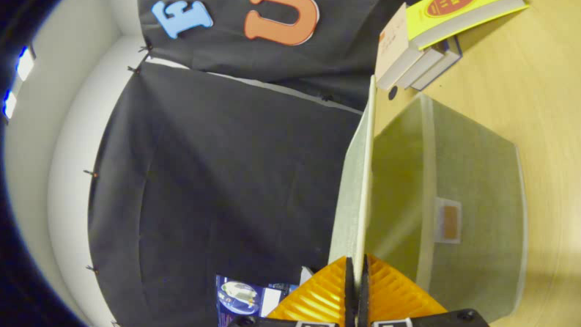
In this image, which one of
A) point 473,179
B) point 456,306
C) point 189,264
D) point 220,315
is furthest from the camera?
point 189,264

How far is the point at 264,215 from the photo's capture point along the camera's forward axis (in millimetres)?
1218

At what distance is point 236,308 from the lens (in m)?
0.905

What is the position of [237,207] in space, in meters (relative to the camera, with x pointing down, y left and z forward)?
(0.255, 0.284, 1.223)

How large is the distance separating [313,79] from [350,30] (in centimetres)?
36.7

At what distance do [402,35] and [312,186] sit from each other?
0.899 m

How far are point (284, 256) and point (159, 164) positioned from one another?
901 mm

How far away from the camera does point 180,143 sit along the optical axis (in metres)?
1.211

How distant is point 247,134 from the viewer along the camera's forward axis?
1.185m

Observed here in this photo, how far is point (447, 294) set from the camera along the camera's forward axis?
12.7cm

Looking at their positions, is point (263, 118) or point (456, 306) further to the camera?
point (263, 118)

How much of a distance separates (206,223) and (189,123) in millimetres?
607

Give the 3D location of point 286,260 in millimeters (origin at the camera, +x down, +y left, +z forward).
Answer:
(601, 47, 1218)

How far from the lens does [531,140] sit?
0.185m

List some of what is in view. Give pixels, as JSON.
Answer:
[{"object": "box lid", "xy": [354, 182]}]

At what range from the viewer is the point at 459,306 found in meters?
0.123

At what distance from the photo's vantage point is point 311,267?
1208mm
